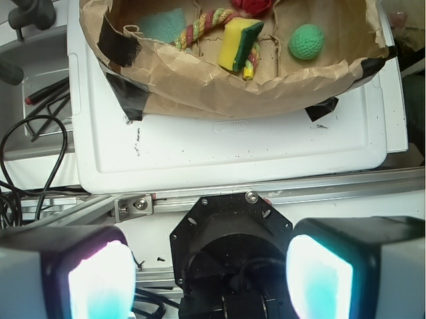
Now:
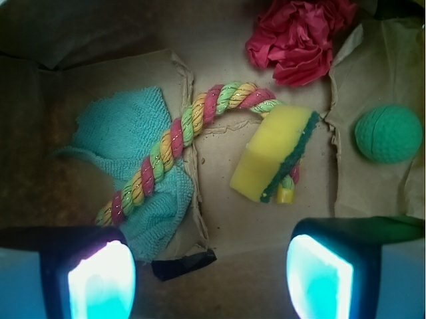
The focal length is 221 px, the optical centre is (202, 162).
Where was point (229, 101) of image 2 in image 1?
[219, 16]
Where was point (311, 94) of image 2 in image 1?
[266, 24]
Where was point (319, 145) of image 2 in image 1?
[270, 53]
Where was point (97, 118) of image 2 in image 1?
[145, 24]
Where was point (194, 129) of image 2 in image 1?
[199, 30]
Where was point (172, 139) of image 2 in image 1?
[187, 32]
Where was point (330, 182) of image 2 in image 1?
[276, 74]
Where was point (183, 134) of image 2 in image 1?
[193, 30]
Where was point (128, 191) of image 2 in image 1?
hidden
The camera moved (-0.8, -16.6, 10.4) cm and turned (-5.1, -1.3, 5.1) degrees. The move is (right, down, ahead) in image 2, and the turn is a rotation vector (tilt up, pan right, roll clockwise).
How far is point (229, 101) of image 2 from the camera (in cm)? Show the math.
Same point in image 1: (219, 16)
Lens distortion: too large to triangulate
Depth by eye: about 14.4 cm
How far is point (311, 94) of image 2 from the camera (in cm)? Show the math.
Same point in image 1: (266, 24)
Lens distortion: too large to triangulate
Depth by eye: about 16.0 cm
